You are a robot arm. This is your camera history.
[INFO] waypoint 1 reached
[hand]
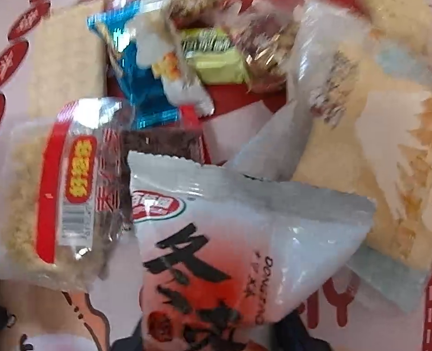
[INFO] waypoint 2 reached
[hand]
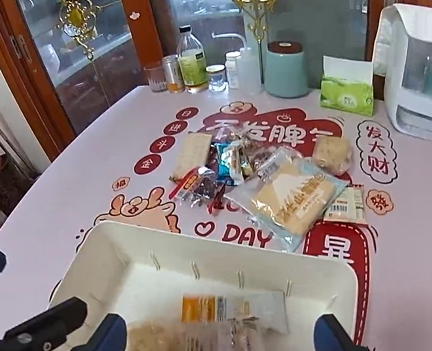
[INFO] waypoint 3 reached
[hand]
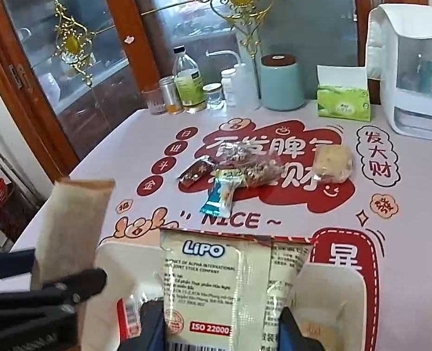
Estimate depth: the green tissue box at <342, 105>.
600 mm
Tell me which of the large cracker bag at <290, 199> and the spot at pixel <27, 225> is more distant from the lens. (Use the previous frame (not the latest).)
the spot at pixel <27, 225>
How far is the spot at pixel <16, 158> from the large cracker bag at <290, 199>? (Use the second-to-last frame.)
1610 mm
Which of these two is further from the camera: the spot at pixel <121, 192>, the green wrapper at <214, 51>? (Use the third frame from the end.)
the green wrapper at <214, 51>
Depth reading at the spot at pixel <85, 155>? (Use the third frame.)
1289 mm
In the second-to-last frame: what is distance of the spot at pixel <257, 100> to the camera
697 mm
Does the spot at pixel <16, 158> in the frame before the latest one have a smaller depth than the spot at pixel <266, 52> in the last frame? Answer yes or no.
no
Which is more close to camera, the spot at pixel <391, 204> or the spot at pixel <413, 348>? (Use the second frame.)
the spot at pixel <413, 348>
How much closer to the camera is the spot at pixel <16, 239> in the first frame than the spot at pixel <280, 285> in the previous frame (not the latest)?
186 mm
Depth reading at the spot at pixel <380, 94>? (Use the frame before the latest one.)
637 mm
